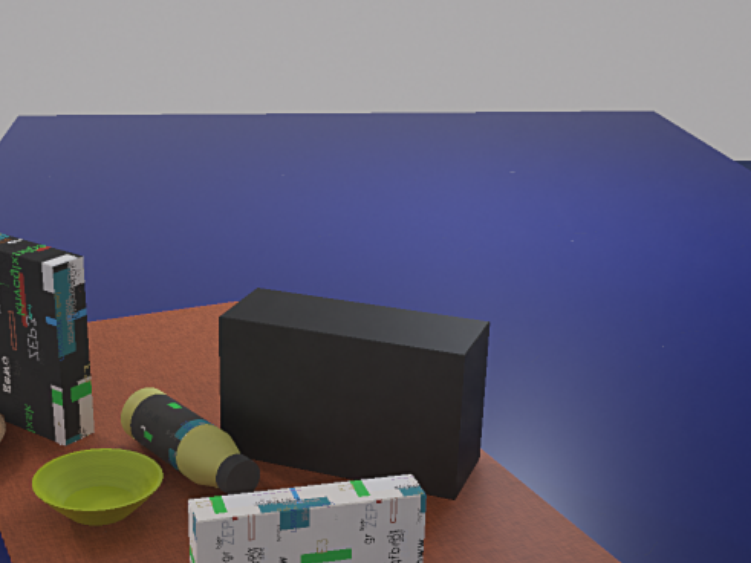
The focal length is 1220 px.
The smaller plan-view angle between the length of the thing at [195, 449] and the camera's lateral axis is 49 degrees.
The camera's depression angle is 19 degrees.
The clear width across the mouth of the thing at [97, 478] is 3.4 inches.
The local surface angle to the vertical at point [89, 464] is 41 degrees.
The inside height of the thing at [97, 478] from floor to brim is 0.8 inches.
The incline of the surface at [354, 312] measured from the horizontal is 0 degrees.
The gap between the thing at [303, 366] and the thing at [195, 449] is 0.4 inches.
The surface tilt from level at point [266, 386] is 90 degrees.
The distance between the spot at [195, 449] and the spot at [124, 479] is 2.3 inches.
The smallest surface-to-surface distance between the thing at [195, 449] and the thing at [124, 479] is 0.7 inches.
